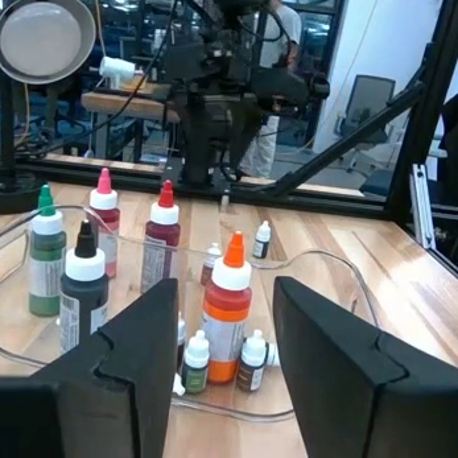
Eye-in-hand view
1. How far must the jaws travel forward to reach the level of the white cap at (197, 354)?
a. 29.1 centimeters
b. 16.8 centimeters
b
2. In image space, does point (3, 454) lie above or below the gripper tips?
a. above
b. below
b
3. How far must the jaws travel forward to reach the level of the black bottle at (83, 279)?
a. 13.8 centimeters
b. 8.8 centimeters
a
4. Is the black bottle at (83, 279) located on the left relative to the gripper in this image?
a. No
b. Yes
b
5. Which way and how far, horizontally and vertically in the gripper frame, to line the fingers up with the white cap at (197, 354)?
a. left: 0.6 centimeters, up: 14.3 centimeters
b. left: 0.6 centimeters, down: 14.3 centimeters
b
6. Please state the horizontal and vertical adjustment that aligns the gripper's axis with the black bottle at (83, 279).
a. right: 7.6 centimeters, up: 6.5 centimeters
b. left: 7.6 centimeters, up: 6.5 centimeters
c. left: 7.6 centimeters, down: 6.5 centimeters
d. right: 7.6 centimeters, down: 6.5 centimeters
c
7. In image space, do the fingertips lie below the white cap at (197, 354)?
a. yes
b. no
b
